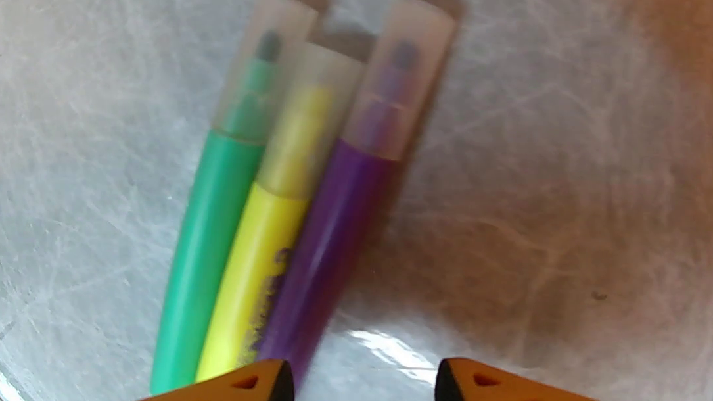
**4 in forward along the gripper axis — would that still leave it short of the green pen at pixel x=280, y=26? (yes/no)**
No.

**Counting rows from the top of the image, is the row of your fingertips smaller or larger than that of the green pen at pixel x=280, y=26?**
Larger.

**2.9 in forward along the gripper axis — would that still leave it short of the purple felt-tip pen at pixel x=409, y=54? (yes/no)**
No.

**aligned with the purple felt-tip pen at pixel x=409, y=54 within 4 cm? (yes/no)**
No.

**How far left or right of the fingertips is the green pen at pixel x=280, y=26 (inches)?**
0.8 in left.

